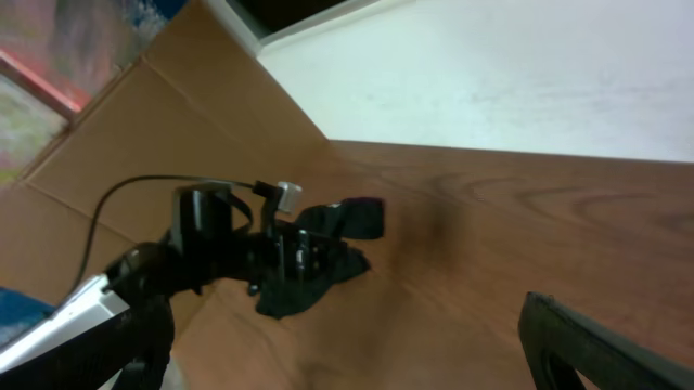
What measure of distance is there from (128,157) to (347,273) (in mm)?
627

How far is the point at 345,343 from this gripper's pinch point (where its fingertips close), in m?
0.623

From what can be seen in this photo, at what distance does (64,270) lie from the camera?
865 mm

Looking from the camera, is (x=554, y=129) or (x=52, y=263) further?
(x=52, y=263)

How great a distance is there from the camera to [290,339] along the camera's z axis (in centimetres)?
75.6

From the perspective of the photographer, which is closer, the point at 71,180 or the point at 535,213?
the point at 535,213

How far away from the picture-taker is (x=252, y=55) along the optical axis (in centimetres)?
101.0

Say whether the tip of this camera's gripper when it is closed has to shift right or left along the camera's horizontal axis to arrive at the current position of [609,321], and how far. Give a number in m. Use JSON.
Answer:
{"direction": "right", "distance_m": 0.343}

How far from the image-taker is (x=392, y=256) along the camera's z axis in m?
0.732

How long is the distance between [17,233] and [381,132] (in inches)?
35.69

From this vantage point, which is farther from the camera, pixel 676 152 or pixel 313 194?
pixel 313 194

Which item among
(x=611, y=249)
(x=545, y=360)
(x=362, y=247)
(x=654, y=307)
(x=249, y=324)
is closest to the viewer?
(x=545, y=360)

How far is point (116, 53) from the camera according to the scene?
35.55 inches

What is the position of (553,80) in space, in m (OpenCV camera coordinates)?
(0.315, -0.169, 0.523)

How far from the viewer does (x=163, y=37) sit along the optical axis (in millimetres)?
873

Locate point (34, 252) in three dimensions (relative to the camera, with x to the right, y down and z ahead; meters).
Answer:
(-0.735, 0.142, 0.827)

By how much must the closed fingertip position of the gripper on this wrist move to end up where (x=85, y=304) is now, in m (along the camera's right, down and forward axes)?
(-0.264, 0.079, 0.261)

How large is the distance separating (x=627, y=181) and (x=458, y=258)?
287 millimetres

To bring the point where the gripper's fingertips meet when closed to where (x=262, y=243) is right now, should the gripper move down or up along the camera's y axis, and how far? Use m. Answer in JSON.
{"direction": "down", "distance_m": 0.032}

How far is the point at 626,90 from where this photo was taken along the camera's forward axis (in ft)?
1.550

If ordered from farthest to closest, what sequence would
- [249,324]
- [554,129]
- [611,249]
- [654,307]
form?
1. [249,324]
2. [554,129]
3. [611,249]
4. [654,307]

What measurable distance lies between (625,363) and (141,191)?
1.037m

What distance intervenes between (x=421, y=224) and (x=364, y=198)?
16.4 cm

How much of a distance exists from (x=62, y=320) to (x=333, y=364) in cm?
44.7

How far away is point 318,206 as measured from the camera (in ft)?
3.126

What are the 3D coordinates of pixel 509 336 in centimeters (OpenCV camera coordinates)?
(24.0, 20.8, 50.7)

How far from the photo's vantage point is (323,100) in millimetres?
999
